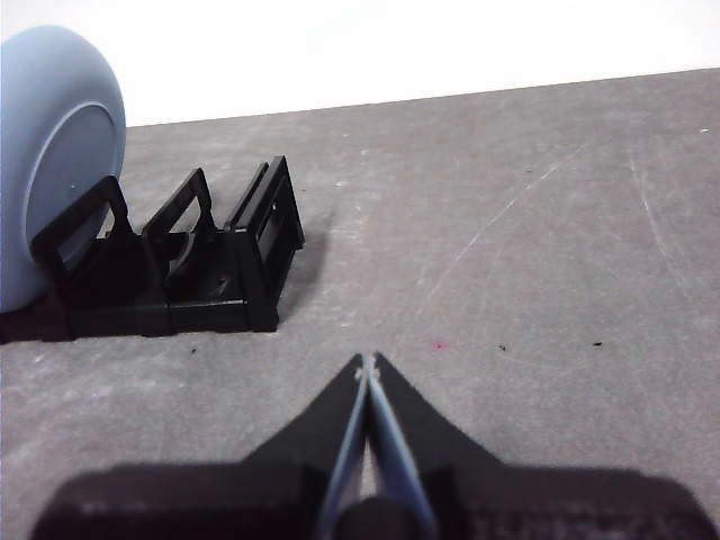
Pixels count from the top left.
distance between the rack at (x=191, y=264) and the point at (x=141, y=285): 3.9 centimetres.
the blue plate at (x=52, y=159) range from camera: 31.1 centimetres.
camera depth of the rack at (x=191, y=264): 39.3 centimetres.
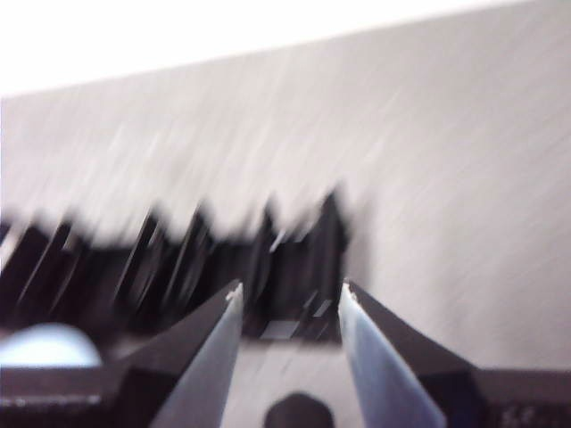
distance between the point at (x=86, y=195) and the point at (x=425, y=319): 49.0 centimetres.
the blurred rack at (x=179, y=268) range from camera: 35.6 centimetres.
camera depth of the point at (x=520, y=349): 31.6 centimetres.
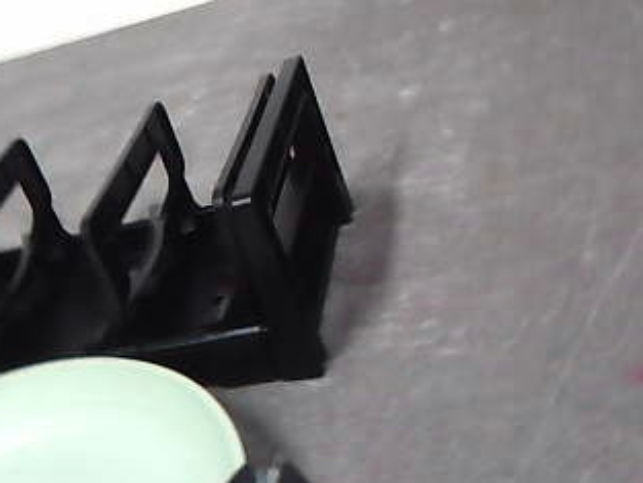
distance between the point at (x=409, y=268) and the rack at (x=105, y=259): 12.4 centimetres.
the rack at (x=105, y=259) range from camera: 33.6 centimetres.
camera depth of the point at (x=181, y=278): 41.3 centimetres.
